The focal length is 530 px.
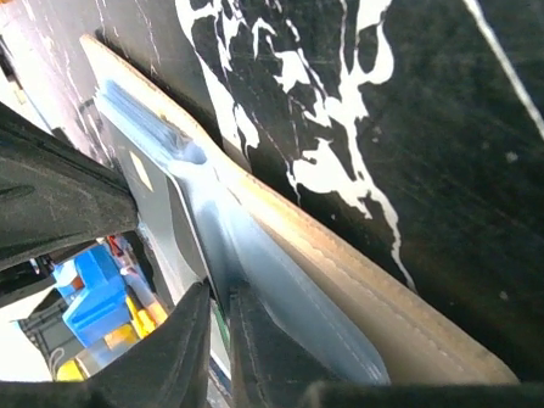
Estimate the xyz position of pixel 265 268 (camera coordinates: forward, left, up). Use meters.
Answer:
(0.112, 0.002, -0.014)

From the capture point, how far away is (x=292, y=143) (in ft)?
0.286

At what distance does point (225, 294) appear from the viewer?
0.129 metres

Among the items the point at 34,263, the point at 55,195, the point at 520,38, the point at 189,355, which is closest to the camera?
the point at 520,38

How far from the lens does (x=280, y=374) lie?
8.2 centimetres

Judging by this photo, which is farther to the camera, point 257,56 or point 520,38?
point 257,56

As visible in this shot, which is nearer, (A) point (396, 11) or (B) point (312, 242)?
(A) point (396, 11)

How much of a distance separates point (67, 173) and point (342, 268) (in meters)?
0.111

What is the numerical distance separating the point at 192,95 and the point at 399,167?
0.064 meters

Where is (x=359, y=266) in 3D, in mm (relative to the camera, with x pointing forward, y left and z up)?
(83, -13, -10)

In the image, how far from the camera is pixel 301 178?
0.092m

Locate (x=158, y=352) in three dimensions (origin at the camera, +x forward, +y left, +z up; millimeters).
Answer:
(89, 20, -26)

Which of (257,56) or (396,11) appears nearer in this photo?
(396,11)

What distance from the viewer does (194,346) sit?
95 millimetres

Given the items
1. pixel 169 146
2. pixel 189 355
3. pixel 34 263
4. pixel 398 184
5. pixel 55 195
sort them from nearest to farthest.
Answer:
1. pixel 398 184
2. pixel 189 355
3. pixel 169 146
4. pixel 55 195
5. pixel 34 263

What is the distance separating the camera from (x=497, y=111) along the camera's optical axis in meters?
0.050

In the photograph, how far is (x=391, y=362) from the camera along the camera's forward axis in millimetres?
86

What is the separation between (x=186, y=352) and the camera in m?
0.090

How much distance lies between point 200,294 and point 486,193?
0.083 meters

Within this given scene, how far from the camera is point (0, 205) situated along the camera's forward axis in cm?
16.3

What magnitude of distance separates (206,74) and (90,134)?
0.217 meters
